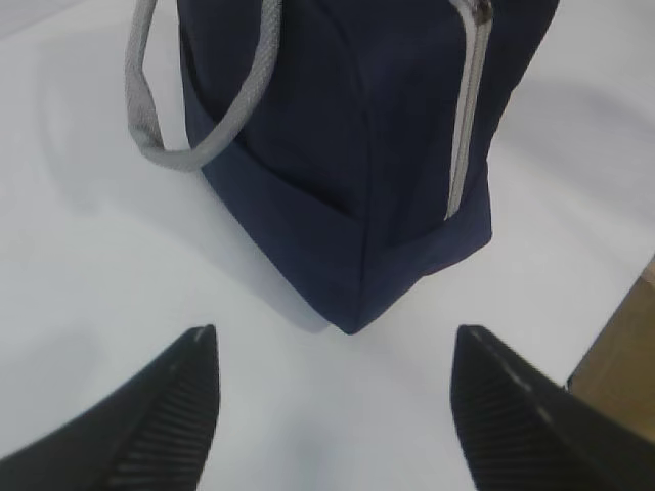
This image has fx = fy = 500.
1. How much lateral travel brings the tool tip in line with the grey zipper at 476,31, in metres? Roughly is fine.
Right 0.06 m.
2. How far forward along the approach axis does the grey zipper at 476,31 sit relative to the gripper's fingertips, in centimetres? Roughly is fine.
About 12 cm.
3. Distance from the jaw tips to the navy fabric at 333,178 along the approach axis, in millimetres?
About 135 mm.
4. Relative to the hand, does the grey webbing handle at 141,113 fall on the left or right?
Left.
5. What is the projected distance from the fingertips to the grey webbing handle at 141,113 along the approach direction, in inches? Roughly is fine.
About 9 in.
